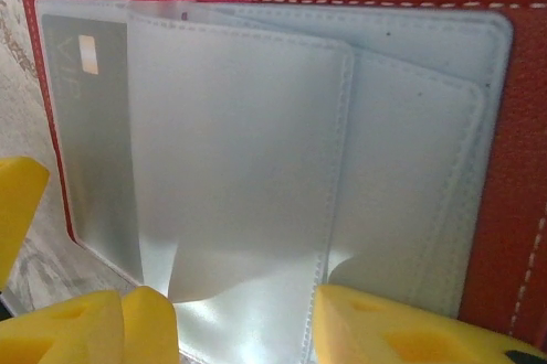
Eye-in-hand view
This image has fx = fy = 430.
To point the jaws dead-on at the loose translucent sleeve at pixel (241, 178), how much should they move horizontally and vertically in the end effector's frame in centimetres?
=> Right: 0.5 cm, up: 2.2 cm
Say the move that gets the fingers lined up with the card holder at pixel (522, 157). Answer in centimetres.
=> Right: 4.3 cm, up: 4.4 cm
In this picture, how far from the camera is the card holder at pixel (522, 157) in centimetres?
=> 6.2 cm
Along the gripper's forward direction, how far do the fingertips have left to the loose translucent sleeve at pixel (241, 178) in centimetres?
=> 1.8 cm
